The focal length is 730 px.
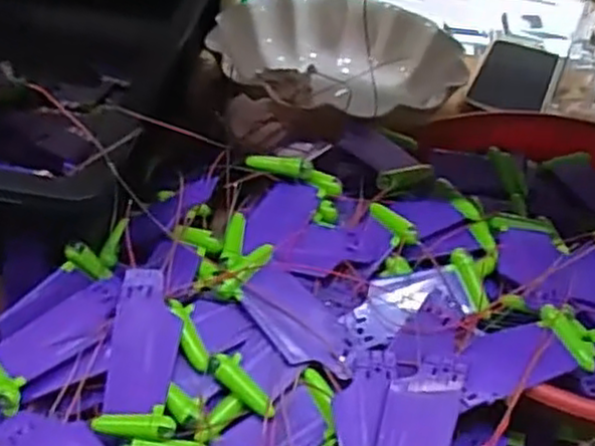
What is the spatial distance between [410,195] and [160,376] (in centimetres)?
20.4

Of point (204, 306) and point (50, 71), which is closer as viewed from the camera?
point (204, 306)

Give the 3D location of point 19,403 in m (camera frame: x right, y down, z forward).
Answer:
(-0.148, 0.096, 0.389)

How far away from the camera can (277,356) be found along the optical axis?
0.398 meters

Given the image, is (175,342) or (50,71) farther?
(50,71)

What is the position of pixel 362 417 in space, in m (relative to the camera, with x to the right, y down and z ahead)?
(0.034, 0.102, 0.380)

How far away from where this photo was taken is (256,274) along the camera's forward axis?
41.3cm

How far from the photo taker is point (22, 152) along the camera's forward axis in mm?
567

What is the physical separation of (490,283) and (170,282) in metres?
0.197

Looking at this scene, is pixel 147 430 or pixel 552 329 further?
pixel 552 329

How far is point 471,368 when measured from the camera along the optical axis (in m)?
0.391

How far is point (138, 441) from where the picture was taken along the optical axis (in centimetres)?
37.4

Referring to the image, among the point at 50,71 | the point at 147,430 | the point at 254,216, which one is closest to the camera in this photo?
the point at 147,430

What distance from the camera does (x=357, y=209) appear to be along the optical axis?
18.21 inches

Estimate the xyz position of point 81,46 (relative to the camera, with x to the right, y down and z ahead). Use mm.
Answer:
(-198, -162, 678)

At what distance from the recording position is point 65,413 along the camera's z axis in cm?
38.6

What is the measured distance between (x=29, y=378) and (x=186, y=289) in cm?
9.5

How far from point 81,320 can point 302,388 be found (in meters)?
0.130

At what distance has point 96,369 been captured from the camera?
393mm

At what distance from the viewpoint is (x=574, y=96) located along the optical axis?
2.210 ft

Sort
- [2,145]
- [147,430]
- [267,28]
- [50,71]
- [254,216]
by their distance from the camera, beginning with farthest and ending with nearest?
[267,28]
[50,71]
[2,145]
[254,216]
[147,430]

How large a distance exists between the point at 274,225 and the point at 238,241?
0.026 m

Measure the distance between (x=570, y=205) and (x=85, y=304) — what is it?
36.2cm
